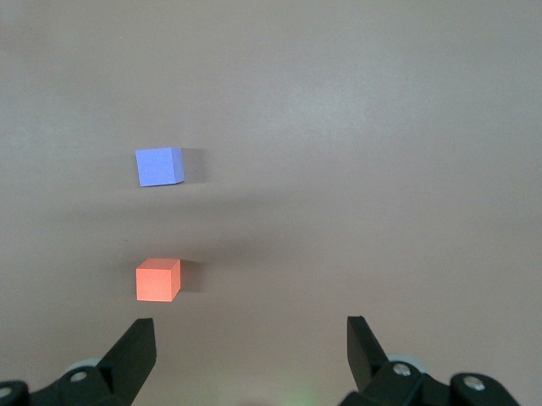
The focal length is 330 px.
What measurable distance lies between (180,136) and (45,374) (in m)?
0.57

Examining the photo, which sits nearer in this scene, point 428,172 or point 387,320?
point 428,172

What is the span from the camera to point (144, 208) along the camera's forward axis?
0.61 meters

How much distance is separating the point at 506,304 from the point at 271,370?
1.585 feet

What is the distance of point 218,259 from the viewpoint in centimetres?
62.5

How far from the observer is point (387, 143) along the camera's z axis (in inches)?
23.08

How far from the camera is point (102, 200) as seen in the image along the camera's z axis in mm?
608

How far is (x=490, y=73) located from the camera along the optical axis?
0.56 meters

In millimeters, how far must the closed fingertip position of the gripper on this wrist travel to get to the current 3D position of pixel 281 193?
447

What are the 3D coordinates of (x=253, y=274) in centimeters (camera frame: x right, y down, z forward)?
(-3.7, 13.5, 63.0)

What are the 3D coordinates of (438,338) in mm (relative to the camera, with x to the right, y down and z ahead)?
(330, 269, 649)

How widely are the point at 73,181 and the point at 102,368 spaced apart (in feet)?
1.93

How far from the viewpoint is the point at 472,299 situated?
0.64 meters

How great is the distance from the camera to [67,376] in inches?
4.09

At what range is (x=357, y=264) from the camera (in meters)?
0.62

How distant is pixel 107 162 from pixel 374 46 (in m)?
0.52

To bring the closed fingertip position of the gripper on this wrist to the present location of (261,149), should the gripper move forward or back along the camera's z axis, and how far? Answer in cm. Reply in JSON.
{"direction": "forward", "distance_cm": 42.6}

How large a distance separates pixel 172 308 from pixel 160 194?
0.23 meters

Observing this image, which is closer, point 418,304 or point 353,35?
point 353,35

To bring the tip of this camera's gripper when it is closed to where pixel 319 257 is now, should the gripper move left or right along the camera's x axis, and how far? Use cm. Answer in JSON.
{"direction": "right", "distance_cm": 9.9}

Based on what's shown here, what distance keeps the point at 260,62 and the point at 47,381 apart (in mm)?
763

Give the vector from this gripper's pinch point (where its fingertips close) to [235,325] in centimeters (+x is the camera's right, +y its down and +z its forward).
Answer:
(-6.3, 18.0, 48.4)

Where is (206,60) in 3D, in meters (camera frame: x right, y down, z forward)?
(-0.116, -0.250, 0.565)

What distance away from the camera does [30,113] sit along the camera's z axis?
0.58 meters

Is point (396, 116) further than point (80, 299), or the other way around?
point (80, 299)
